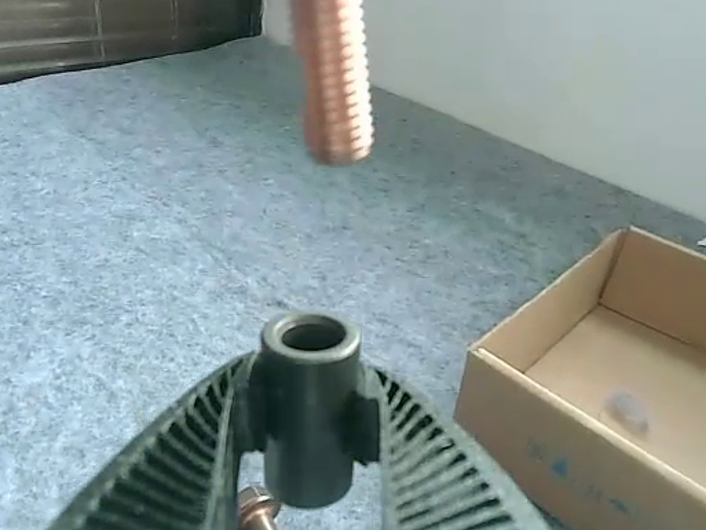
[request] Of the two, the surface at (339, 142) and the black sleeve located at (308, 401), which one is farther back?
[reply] The black sleeve located at (308, 401)
